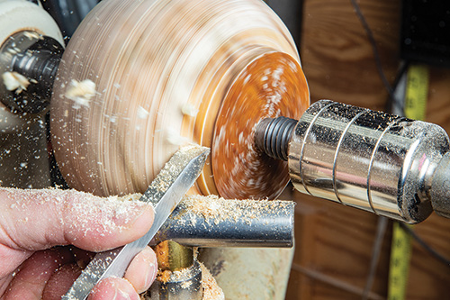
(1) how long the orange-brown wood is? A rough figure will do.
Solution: I make the orange-brown wood about 3 inches.
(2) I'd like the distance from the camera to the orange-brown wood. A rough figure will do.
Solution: Close to 16 inches.
